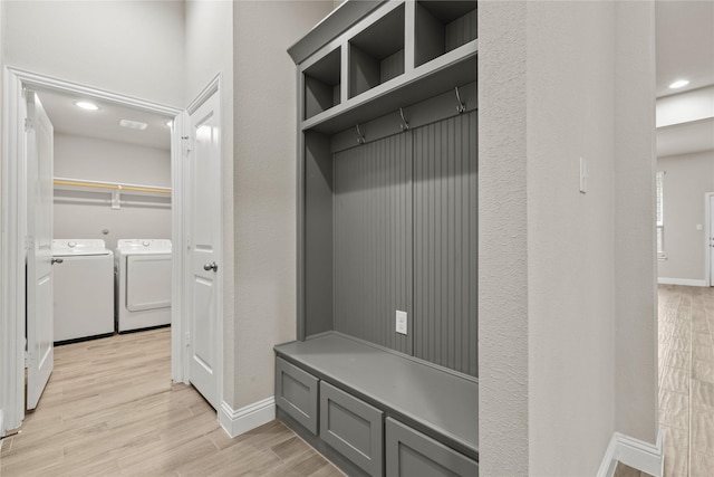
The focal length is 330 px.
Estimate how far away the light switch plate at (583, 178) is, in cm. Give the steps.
Endpoints: (583, 158), (583, 193)
Real span ≈ 11.9 cm
Span in pixels = 193 - 158 = 35 px
Depth = focal length × real span / span in pixels = 330 × 11.9 / 35 = 112.2 cm
